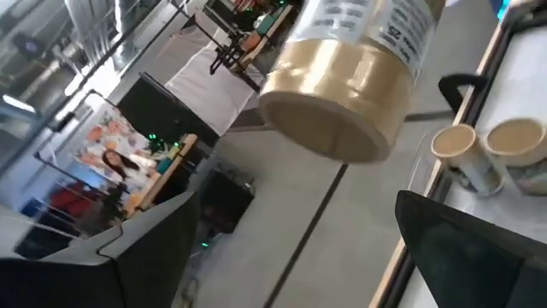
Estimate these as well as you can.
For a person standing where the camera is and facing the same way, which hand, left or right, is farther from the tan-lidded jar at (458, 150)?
left

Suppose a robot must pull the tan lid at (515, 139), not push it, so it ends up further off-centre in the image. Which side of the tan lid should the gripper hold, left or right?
right

